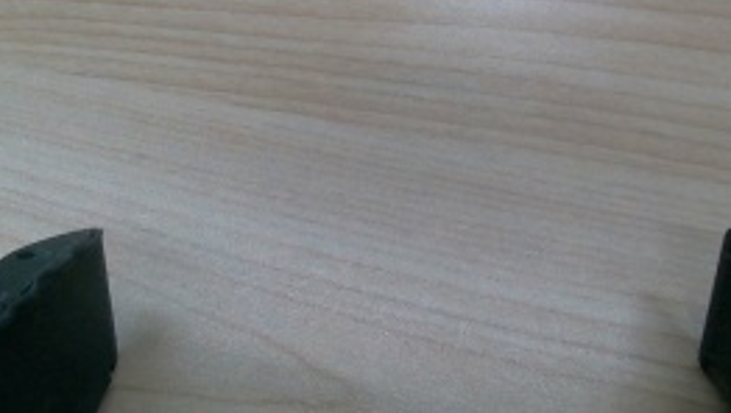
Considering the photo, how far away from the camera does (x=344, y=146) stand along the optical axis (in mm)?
115

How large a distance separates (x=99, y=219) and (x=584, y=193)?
88 mm

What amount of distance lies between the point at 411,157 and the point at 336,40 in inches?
1.26

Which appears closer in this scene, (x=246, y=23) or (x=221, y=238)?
(x=221, y=238)

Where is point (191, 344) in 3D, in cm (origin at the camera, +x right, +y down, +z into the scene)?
(-2.8, 2.3, 9.8)

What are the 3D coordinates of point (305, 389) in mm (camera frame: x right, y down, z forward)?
(-9, 29, 95)

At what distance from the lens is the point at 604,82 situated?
12.3cm

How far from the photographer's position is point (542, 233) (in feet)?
0.353

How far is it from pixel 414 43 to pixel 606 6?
0.043 m

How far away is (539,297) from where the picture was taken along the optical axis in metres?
0.102

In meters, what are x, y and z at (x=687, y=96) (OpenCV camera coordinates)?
(0.064, -0.022, 0.121)

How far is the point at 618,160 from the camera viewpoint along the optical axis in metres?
0.115

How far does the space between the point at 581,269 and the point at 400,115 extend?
44mm

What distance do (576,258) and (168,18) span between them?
96mm

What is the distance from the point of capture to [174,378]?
0.096 meters

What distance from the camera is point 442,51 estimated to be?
0.413 feet

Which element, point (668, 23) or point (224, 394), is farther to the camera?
point (668, 23)

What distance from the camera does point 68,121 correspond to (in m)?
0.117

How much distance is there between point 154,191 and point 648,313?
8.9 cm

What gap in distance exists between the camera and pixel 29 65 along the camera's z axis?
0.124 metres

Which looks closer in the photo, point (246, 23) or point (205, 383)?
point (205, 383)
